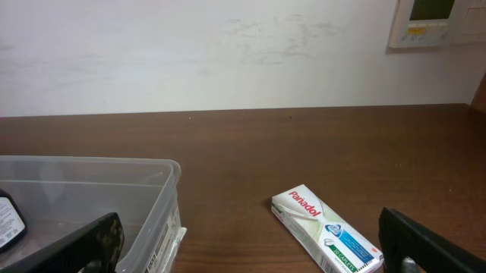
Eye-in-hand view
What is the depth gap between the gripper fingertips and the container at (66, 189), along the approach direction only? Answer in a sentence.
Along where the gripper points, the separation between its tips and the container at (66, 189) is 163 millimetres.

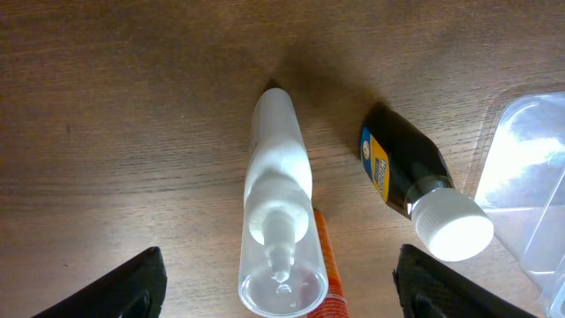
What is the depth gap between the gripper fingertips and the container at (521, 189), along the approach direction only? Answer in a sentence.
Along where the gripper points, the separation between its tips and the container at (521, 189) is 149 millimetres.

